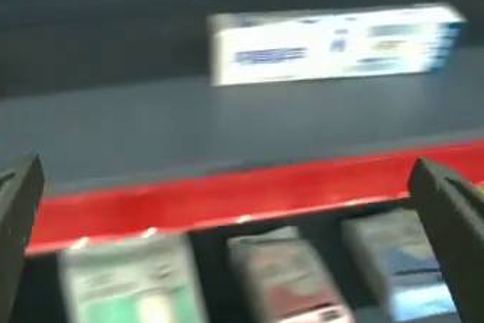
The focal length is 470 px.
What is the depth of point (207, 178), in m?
0.35
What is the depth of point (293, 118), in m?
0.40
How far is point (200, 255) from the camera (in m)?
0.81
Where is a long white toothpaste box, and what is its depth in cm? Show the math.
Location: (278, 47)
Edge pixels: (212, 50), (456, 36)
Apparent span = sqrt((456 - 212)^2 + (50 - 36)^2) = 244 px
Real span ≈ 22.4 cm
Depth = focal length * real span / apparent span = 470 * 22.4 / 244 = 43.1 cm
